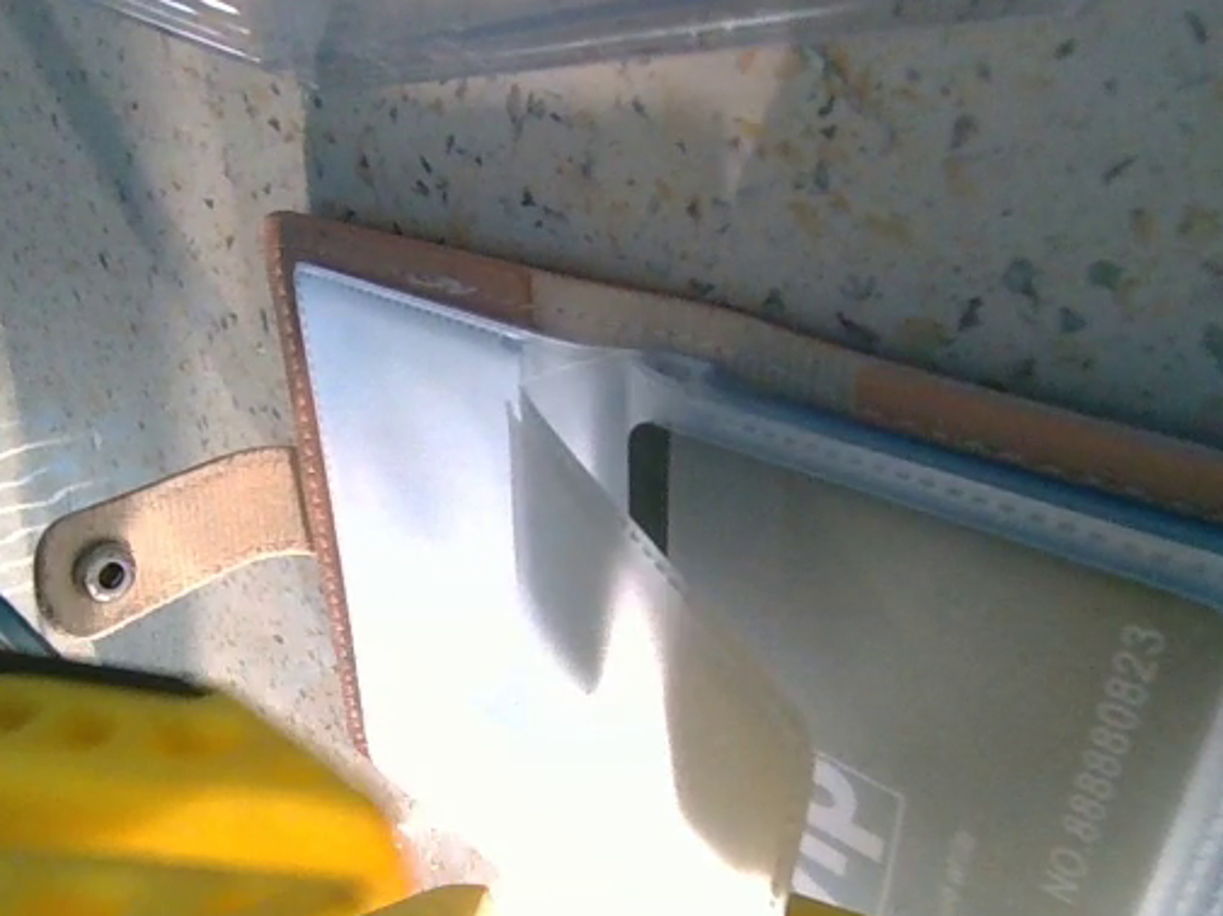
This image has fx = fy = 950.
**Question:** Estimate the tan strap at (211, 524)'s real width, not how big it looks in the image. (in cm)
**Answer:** 1.9 cm

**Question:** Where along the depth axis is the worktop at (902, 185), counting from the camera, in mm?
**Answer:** 77 mm

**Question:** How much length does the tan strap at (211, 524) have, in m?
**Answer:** 0.044 m

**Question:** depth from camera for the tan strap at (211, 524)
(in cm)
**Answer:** 16.0 cm

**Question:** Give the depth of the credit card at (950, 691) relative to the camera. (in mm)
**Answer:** 84 mm

